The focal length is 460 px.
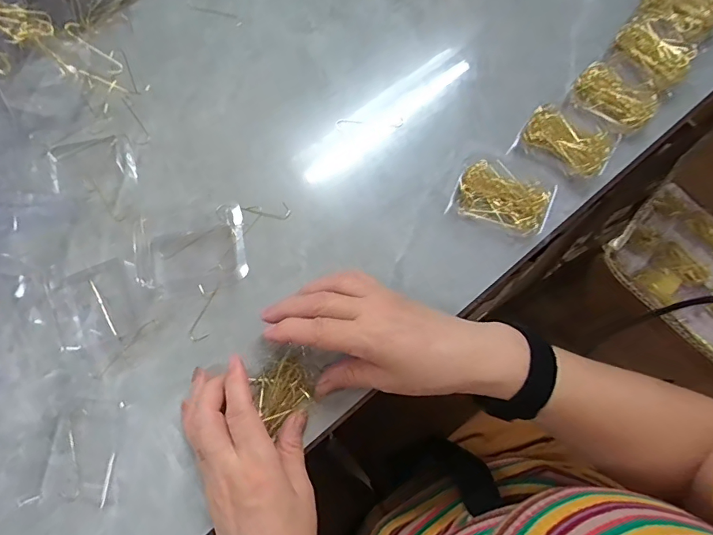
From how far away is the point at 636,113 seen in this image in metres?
0.44

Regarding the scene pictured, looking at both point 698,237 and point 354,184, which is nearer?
point 354,184

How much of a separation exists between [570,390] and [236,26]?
0.45 meters

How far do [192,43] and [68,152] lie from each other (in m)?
0.16

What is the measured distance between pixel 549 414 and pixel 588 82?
308 millimetres

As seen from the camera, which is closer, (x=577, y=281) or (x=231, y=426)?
(x=231, y=426)

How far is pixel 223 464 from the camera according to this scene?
0.29m

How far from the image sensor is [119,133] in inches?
16.51

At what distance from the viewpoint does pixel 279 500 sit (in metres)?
0.28

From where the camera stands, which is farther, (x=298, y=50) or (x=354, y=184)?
(x=298, y=50)

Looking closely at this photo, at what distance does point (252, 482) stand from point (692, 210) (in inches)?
30.80

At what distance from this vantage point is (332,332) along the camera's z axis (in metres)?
0.31

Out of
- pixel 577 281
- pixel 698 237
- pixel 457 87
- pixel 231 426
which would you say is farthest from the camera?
pixel 698 237

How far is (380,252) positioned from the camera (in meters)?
0.39

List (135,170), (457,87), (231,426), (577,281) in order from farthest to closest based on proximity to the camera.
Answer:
(577,281) > (457,87) > (135,170) > (231,426)

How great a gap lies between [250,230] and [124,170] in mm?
132

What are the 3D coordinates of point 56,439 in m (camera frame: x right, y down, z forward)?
(-0.227, 0.130, 0.332)

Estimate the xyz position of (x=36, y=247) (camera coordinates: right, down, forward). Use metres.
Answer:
(-0.278, -0.017, 0.380)

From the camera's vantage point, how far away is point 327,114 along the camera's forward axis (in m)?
0.43

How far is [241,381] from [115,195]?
0.22 meters

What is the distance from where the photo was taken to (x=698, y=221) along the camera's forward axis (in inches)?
29.03

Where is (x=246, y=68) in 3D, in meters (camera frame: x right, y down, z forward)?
(-0.110, -0.197, 0.446)

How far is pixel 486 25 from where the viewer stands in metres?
0.49
